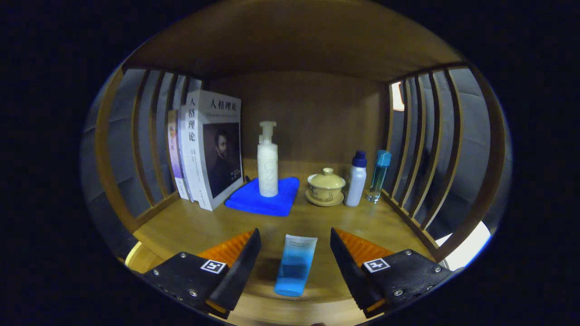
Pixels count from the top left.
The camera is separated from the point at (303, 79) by 0.319 m.
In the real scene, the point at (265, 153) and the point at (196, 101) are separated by 0.179 m, point to point.
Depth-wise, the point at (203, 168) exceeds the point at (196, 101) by 0.049 m.
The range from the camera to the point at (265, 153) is 0.287 m.
